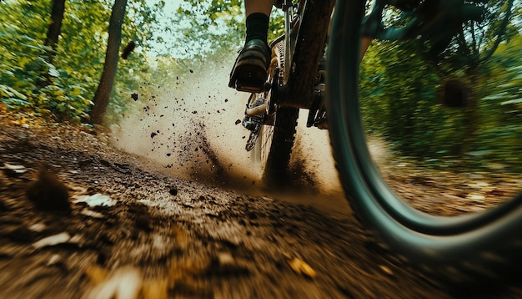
Q1. open gripper how much for the black shoe seen at x=251, y=67? A rough figure will do. Tell me briefly.
A1. Just about 0.10 m.

Q2. Now determine: the dry leaf seen at x=52, y=240 or the black shoe seen at x=251, y=67, which is farther from the camera? Tell me briefly.
A2. Farther: the black shoe

